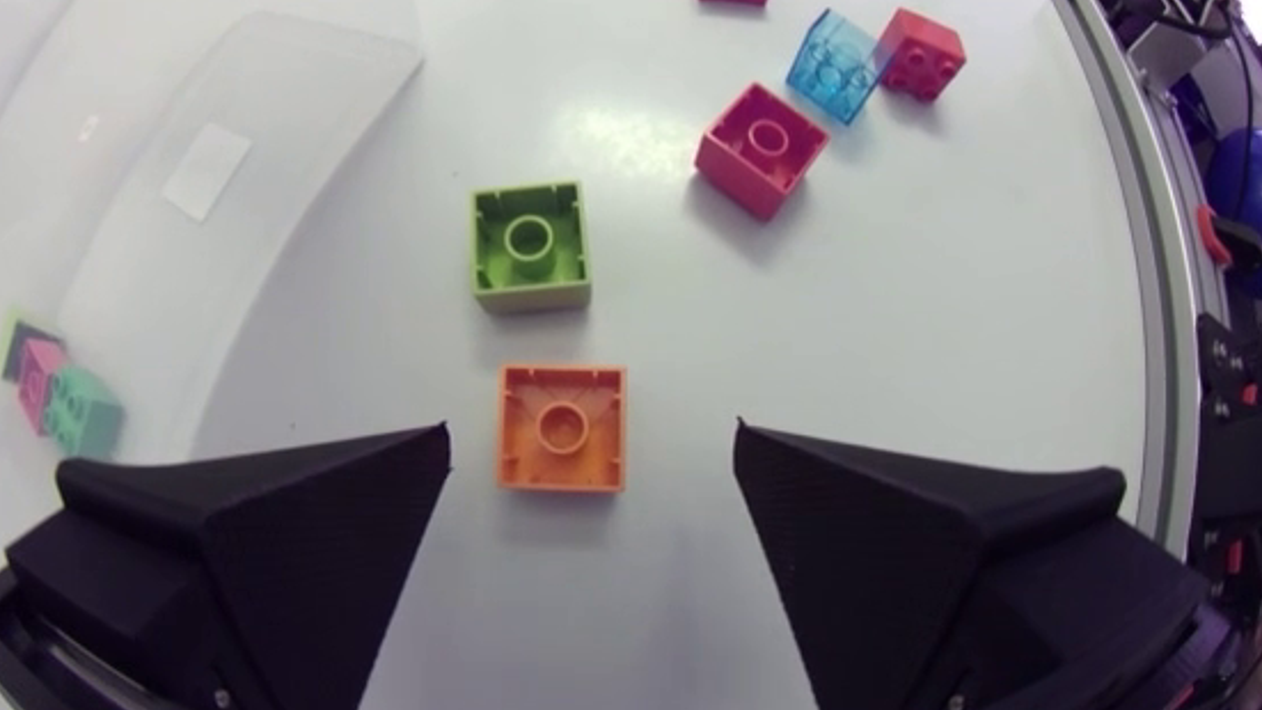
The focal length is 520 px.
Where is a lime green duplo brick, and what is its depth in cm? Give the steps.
Location: (532, 264)
Edges: (474, 252), (586, 244)
Size in the image = √((586 − 474)² + (252 − 244)²) = 112 px
Actual size ≈ 3.2 cm
Depth = focal length × actual size / size in the image = 520 × 3.2 / 112 = 14.9 cm
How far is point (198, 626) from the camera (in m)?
0.032
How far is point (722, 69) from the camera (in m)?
0.184
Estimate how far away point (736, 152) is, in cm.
15.9
